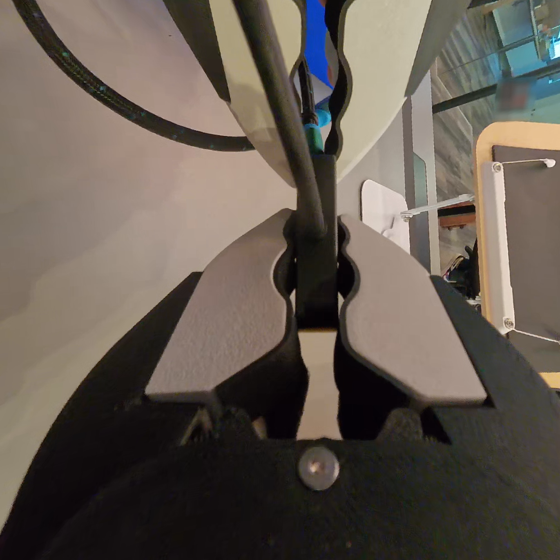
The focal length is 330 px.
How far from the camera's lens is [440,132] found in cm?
287.7

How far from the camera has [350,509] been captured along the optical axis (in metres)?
0.05

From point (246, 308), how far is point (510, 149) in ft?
1.53

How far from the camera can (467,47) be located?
146.63 inches

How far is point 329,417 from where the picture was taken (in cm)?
40.5

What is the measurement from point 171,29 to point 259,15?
10.27 inches

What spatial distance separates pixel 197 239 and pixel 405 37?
0.22 meters

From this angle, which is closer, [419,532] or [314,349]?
[419,532]

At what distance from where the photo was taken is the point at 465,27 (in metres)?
3.74

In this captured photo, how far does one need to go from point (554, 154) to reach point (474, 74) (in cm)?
503.8

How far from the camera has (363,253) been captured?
0.323 ft

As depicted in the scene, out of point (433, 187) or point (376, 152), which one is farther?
point (433, 187)

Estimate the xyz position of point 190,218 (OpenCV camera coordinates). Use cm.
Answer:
(-7.1, -5.3, 27.5)

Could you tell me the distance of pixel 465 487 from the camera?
0.05 m

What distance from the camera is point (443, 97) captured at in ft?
9.74

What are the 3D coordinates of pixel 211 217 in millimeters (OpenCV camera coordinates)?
(-58, -57, 290)

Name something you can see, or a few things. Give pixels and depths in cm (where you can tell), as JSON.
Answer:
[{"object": "white bracket", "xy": [501, 250], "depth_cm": 36.1}, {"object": "plug", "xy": [313, 140]}, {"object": "switch", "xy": [315, 277], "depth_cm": 10.0}]

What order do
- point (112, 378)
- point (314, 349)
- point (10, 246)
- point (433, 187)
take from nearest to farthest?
1. point (112, 378)
2. point (10, 246)
3. point (314, 349)
4. point (433, 187)
